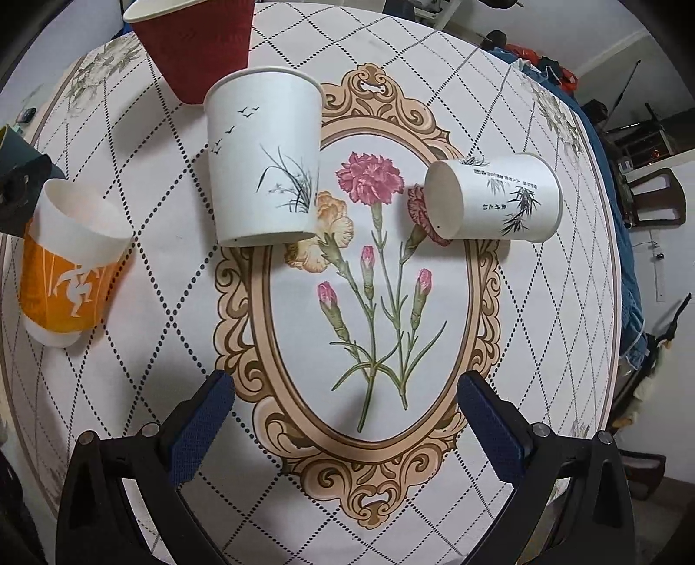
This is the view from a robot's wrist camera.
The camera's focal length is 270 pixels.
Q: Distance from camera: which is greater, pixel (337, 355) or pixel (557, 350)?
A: pixel (557, 350)
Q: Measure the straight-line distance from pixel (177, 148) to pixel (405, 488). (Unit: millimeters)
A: 272
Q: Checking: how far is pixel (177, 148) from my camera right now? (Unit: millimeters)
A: 125
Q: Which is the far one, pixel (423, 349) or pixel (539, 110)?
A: pixel (539, 110)
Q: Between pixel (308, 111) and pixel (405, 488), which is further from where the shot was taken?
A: pixel (405, 488)
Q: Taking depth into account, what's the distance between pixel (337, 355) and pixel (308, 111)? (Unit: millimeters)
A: 119
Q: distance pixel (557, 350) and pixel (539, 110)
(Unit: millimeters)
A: 287
